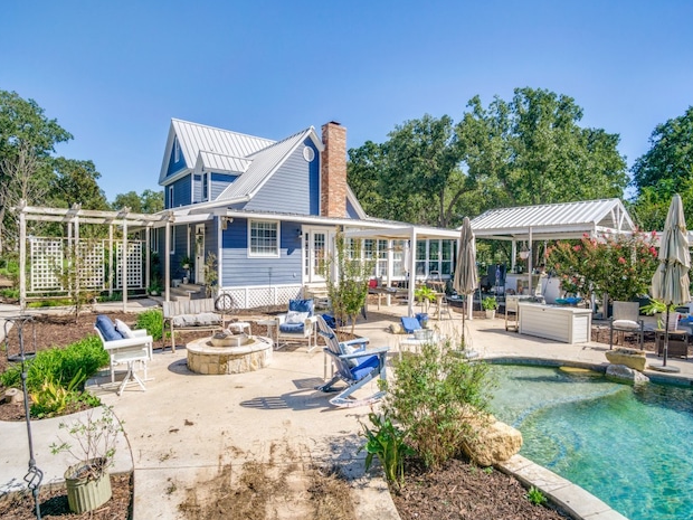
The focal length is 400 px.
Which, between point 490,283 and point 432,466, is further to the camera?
point 490,283

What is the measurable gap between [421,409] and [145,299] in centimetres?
1396

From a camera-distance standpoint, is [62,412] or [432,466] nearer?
[432,466]

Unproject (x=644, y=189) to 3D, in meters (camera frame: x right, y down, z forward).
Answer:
(22.89, -5.42, 30.63)

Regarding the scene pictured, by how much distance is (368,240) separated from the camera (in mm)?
17674

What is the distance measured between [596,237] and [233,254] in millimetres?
11701

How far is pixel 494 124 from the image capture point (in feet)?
83.2

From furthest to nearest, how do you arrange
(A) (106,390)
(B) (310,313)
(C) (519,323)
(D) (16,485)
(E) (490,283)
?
(E) (490,283), (C) (519,323), (B) (310,313), (A) (106,390), (D) (16,485)

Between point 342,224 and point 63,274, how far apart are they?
8689 millimetres

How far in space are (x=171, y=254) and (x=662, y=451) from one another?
57.4ft

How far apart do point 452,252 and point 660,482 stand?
53.8 feet

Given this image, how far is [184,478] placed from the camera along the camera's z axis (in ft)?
11.2

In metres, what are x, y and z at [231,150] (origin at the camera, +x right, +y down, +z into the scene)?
(-5.70, -5.46, 19.99)

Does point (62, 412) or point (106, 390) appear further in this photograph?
point (106, 390)

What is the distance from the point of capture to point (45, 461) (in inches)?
142

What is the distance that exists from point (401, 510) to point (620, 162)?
3403cm

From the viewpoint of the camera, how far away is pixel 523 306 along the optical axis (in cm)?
1013

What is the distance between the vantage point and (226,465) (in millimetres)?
3603

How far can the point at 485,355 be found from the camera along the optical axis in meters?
7.83

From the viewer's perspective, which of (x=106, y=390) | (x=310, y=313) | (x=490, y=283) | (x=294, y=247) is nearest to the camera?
(x=106, y=390)

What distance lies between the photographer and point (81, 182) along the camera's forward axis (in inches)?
784

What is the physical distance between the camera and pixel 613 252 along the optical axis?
1076 cm

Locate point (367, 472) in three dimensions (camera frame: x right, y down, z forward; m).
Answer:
(0.18, 1.85, 3.52)
